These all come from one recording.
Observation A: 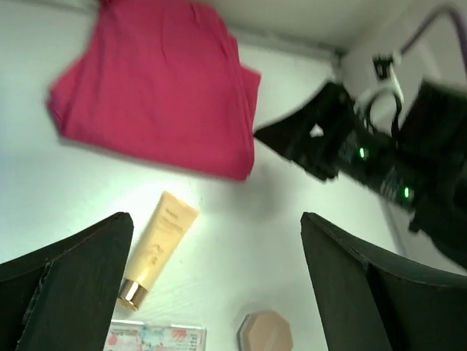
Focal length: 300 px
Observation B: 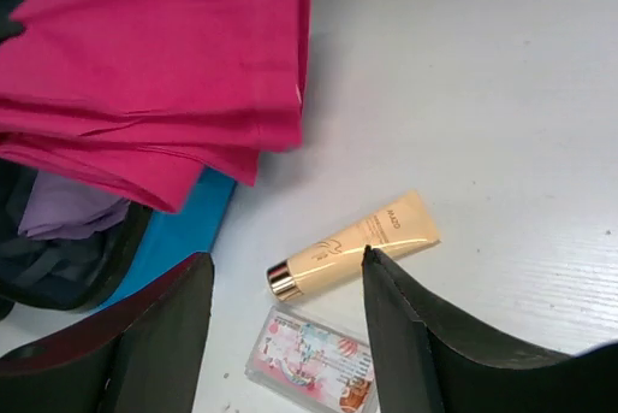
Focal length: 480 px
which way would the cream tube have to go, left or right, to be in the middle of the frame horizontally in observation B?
left
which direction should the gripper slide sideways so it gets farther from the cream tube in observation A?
right
